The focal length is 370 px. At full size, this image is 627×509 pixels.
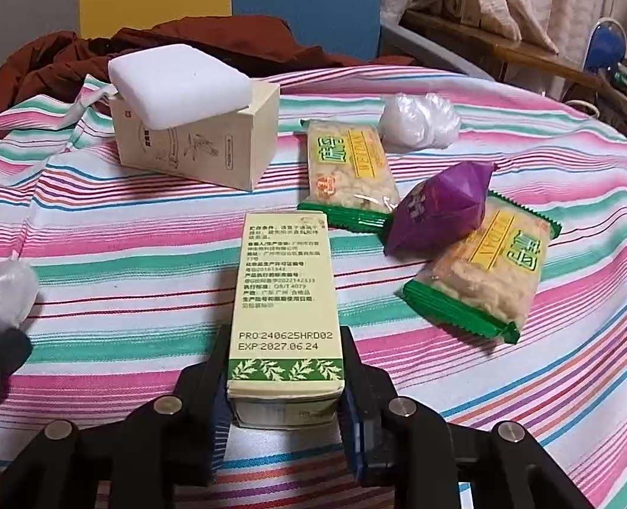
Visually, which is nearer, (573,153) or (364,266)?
(364,266)

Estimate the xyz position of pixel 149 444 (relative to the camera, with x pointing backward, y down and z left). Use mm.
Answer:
(-63, 40, 33)

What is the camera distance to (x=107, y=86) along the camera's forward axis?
25.4 cm

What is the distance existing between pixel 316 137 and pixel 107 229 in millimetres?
138

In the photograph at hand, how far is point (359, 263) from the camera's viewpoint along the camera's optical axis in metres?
0.176

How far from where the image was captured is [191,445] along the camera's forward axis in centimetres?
7.0

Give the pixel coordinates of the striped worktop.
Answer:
[613, 389]

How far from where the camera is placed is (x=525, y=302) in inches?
5.50

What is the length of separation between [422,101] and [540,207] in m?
0.117

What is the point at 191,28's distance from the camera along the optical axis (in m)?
0.412

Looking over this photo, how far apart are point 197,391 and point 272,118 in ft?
0.562

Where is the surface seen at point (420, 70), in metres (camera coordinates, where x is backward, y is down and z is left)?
(-0.336, -0.188, -0.114)

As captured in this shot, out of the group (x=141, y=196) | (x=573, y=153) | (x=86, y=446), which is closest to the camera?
(x=86, y=446)

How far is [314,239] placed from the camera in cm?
12.2

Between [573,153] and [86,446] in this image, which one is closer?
[86,446]

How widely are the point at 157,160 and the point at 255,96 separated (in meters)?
0.073

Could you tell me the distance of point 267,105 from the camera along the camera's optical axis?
0.192 meters

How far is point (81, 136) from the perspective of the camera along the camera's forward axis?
8.88 inches

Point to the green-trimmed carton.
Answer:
(285, 300)
